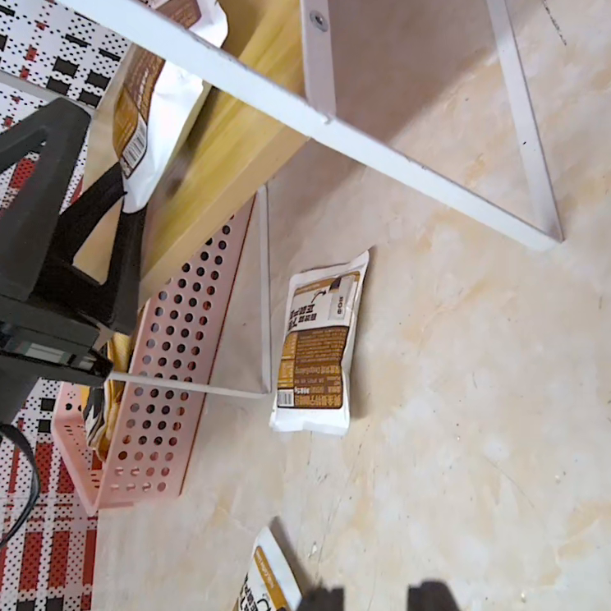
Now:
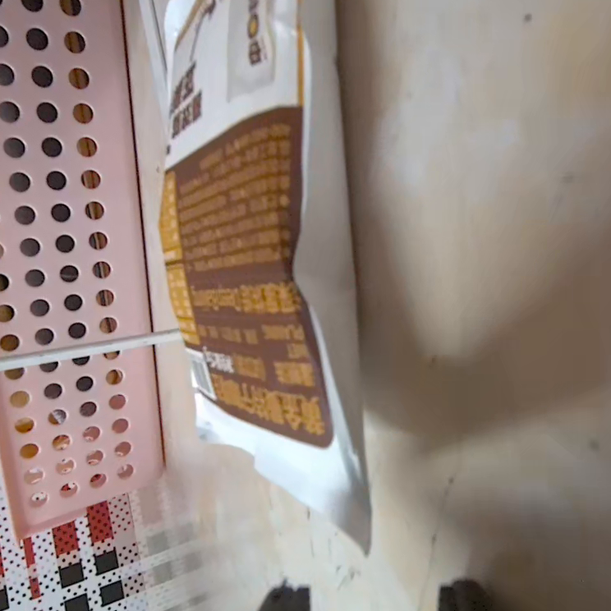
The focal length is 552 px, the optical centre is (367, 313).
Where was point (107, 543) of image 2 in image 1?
[59, 590]
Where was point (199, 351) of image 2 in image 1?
[290, 389]
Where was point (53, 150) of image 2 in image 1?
[191, 302]
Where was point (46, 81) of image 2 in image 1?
[199, 272]
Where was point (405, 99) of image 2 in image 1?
[373, 329]
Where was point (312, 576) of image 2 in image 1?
[302, 492]
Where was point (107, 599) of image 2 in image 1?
out of view
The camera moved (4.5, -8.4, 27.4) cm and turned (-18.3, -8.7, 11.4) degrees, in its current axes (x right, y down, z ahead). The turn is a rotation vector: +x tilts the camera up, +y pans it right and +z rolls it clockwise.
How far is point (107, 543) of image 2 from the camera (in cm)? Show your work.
In image 1: (59, 590)
Lens distortion: small, but non-square pixels can throw off triangulation
Estimated depth: about 61.5 cm
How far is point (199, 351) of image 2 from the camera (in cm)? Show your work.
In image 1: (290, 389)
Lens distortion: small
Without the rotation = (290, 389) rotated by (18.3, 8.7, -11.4) degrees = (373, 217)
Shift in x = 373 - 199 = 174 px
Pixels from centre = 373 - 367 = 6 px
Depth = (focal length * move right - pixels from centre * move ahead) / shift = (552 * 4.5 - 6 * 27.4) / 174 = (2484 - 164.4) / 174 = 2319.6 / 174 = 13.3 cm
